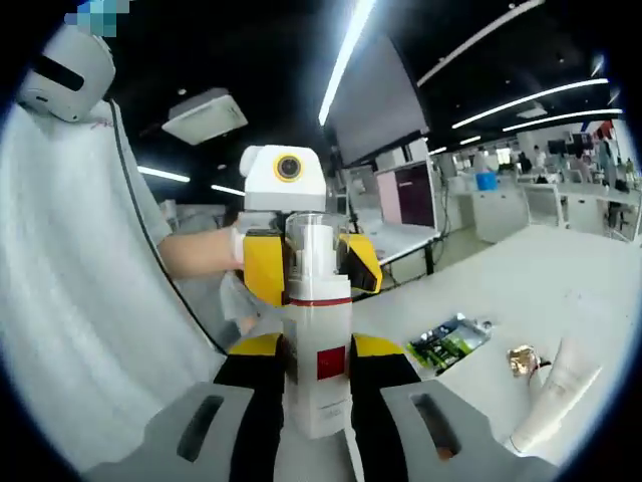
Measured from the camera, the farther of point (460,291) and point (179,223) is point (179,223).
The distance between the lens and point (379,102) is twenty-two inches.
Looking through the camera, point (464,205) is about one hundred fourteen inches away.
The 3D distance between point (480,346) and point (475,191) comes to one hundred eighteen inches.
